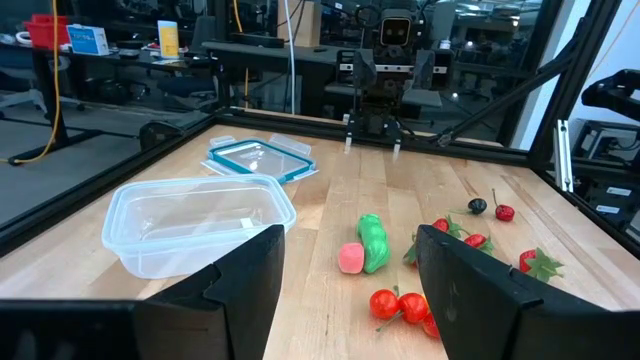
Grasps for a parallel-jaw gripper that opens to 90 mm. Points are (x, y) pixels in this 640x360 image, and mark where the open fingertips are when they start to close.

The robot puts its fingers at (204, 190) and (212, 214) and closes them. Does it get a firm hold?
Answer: Yes

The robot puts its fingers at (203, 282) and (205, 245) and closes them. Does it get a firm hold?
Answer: Yes

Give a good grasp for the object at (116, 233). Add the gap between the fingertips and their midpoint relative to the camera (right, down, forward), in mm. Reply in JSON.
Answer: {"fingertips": [[236, 247], [257, 256]], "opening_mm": 26, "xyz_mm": [-77, 69, 327]}

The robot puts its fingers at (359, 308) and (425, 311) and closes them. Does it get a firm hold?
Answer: Yes

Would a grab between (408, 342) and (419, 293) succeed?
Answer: Yes

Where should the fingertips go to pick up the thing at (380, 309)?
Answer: [[392, 344], [404, 286]]

